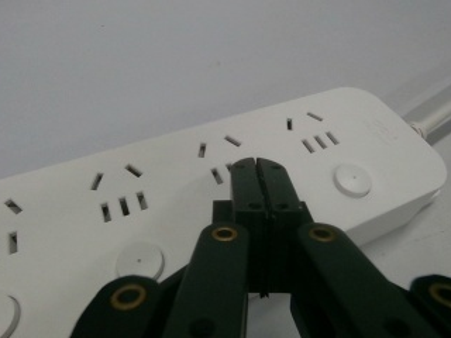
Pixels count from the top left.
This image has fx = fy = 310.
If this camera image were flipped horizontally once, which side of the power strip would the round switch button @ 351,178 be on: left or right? left
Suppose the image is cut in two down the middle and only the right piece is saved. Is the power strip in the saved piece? no
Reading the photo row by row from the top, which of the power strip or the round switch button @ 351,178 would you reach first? the round switch button
